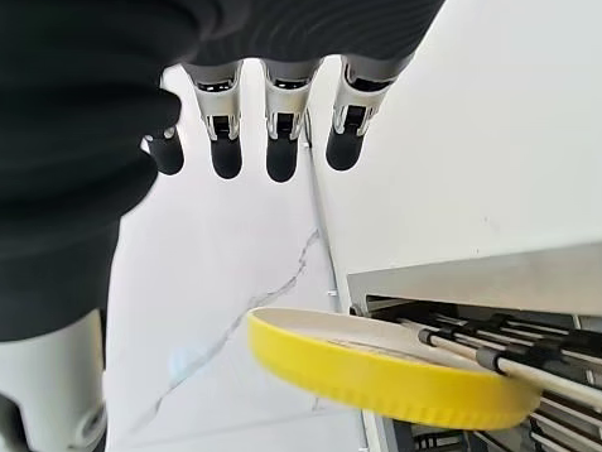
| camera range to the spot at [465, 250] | 22.0 centimeters |
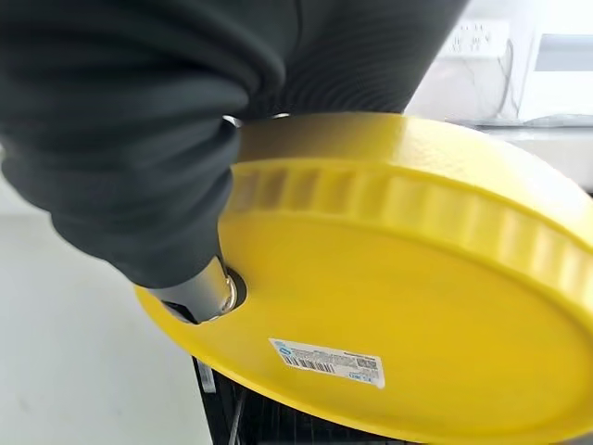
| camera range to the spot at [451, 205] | 6.6 centimeters |
